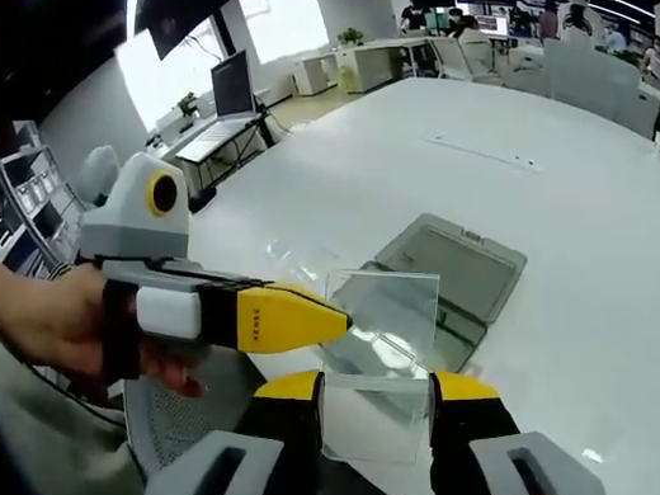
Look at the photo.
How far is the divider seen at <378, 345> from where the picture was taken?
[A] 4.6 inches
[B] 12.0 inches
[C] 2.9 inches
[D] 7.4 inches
[A]
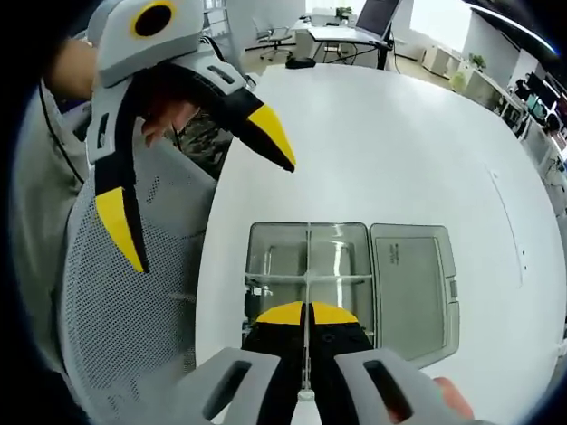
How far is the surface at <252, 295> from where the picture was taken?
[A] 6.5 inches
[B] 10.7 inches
[A]
